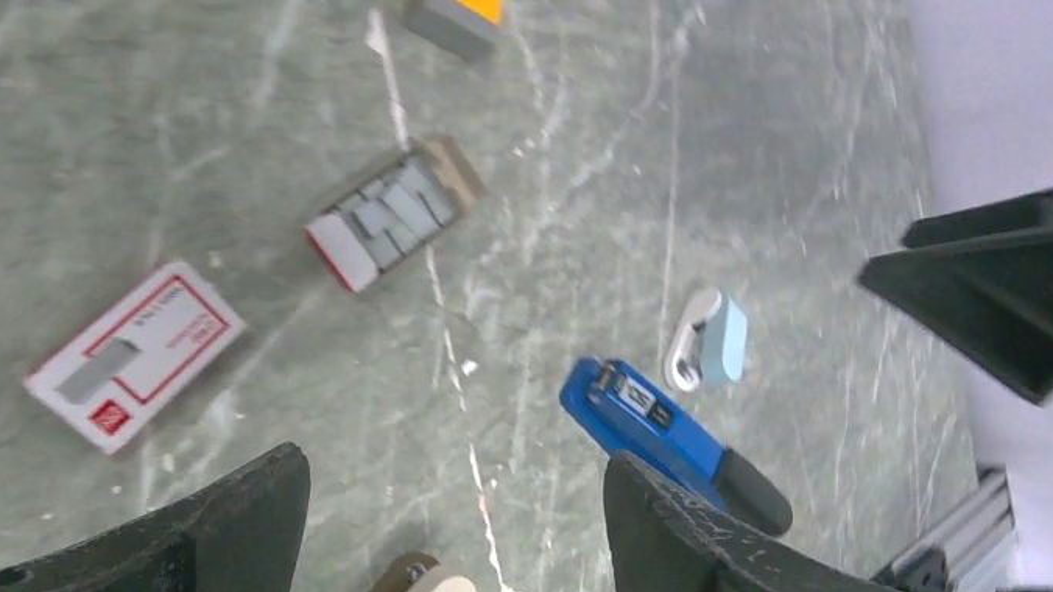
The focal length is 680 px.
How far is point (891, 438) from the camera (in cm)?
58.7
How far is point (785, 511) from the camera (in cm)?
38.0
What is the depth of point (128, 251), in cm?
25.3
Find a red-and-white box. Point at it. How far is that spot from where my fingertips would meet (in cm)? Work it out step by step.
Where the fingertips would meet: pixel (453, 457), depth ≈ 14.9 cm
Red-and-white box: pixel (109, 380), depth ≈ 23.3 cm
Forward = object depth - fingertip depth = 23.3 - 14.9 = 8.4 cm
Right of the fingertips ≈ -12.4 cm
Down from the fingertips ≈ -1.6 cm
Distance = √(forward² + right² + down²) = √(8.4² + (-12.4)² + (-1.6)²) = 15.1 cm
